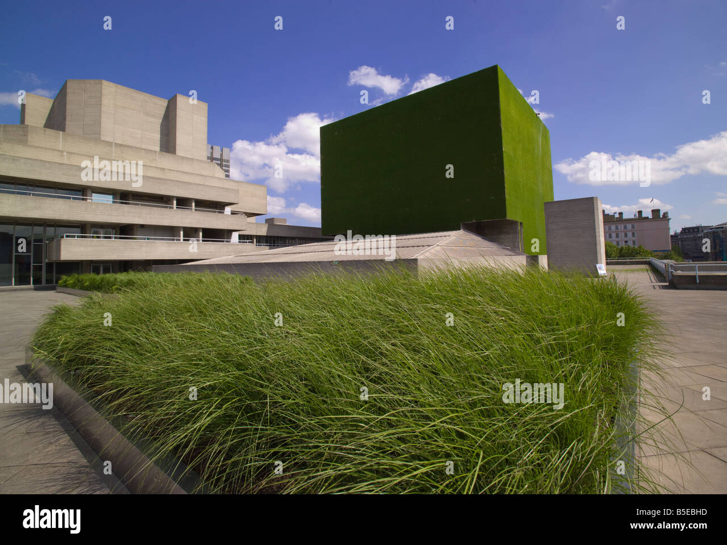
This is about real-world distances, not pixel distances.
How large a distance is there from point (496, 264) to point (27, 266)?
29613mm

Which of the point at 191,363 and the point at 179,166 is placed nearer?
the point at 191,363

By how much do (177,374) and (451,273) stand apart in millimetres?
3296

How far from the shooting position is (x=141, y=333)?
3617 millimetres

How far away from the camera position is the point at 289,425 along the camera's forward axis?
1.90 metres

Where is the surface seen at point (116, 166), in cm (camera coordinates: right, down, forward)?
(-1911, -816, 2611)

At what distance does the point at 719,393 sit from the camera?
126 inches

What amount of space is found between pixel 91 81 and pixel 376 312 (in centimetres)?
3688

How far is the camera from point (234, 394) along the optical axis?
228 cm

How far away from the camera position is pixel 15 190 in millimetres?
22037

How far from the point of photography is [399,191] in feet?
57.9

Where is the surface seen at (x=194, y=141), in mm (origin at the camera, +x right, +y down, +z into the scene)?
(-16725, -12974, 33495)

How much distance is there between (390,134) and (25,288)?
82.1 ft

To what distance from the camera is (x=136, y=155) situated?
90.8 feet

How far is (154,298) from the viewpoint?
4855 millimetres

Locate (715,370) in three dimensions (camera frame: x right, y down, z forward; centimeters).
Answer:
(401, 112, 382)

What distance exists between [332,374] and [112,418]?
193 centimetres

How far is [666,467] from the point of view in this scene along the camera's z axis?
2.12 metres

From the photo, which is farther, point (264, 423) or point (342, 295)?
point (342, 295)

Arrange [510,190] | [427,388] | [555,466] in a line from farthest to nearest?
[510,190] → [427,388] → [555,466]

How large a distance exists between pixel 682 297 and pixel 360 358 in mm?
12356

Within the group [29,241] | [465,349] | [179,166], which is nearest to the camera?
[465,349]

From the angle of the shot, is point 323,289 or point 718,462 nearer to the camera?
point 718,462
